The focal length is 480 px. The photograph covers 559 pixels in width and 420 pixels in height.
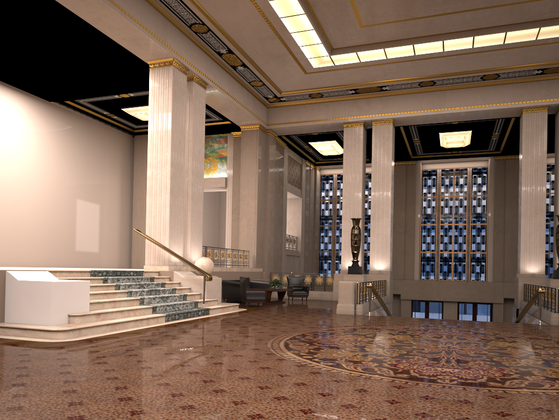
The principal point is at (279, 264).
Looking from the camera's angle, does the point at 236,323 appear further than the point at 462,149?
No

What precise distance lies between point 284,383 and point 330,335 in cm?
355

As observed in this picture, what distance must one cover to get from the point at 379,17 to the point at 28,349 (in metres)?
11.0

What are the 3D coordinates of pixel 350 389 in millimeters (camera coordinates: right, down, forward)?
(640, 1118, 4352)

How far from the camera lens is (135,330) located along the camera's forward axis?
26.5 ft

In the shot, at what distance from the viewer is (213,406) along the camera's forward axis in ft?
12.2

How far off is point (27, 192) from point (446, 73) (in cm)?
1356

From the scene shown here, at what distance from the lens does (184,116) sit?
12811 mm

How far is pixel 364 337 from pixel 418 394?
366cm

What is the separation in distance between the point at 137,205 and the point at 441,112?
1191 cm

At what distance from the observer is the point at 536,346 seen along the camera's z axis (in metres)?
7.19

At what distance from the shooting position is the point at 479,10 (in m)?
11.6

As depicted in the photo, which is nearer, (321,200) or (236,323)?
(236,323)

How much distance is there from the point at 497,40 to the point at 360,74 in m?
4.09

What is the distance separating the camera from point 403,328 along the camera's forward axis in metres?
9.11

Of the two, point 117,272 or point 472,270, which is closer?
point 117,272

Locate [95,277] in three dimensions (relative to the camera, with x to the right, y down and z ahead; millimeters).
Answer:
(-3676, 244, 9624)

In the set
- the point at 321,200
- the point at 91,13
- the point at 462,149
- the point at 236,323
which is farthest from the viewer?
the point at 321,200

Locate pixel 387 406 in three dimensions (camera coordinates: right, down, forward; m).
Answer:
(0.86, 1.12, 3.83)

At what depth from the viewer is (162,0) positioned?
438 inches

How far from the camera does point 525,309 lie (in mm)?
12279

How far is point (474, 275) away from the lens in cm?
2255

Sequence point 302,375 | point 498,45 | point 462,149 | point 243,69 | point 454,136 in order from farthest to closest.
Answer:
point 462,149
point 454,136
point 243,69
point 498,45
point 302,375
